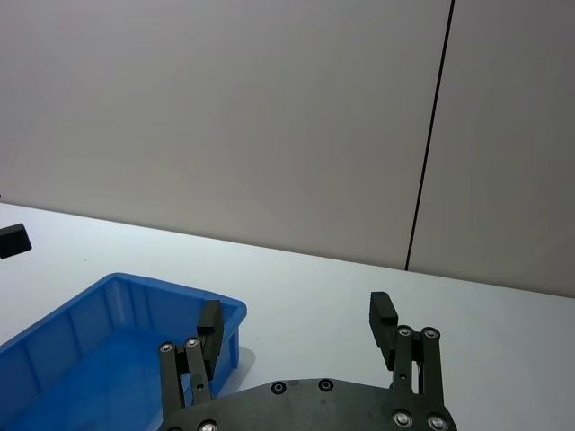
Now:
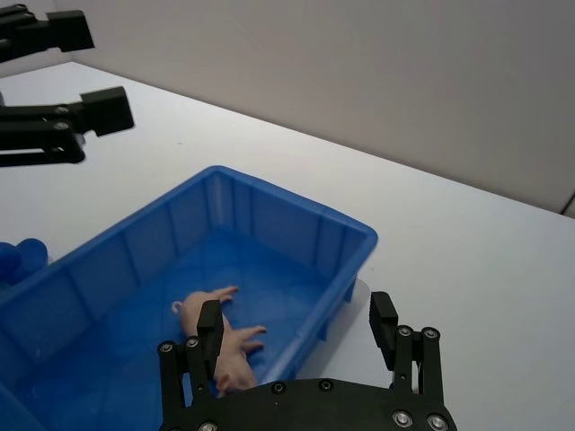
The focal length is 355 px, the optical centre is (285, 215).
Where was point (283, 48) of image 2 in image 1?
[172, 171]
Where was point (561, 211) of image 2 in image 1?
[405, 268]
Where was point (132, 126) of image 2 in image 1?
[30, 248]
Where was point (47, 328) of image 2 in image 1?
out of view
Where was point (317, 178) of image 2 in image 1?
[210, 272]
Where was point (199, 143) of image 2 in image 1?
[103, 257]
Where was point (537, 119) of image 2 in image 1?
[364, 203]
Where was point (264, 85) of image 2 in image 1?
[160, 201]
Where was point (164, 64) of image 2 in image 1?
[68, 192]
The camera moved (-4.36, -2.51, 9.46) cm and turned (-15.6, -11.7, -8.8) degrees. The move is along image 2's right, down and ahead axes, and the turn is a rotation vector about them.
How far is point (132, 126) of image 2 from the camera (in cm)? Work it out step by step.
Match in image 1: (30, 248)
Lens distortion: small
Without the rotation = (30, 248) rotated by (15.6, 11.7, 8.8) degrees = (128, 121)
Shift in y = 121 − 126 = -5 px, too small to triangulate
Depth by eye ≈ 16.6 cm
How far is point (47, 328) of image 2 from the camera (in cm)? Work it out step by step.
Match in image 1: out of view, so can't triangulate
Depth by eye ≈ 24.6 cm
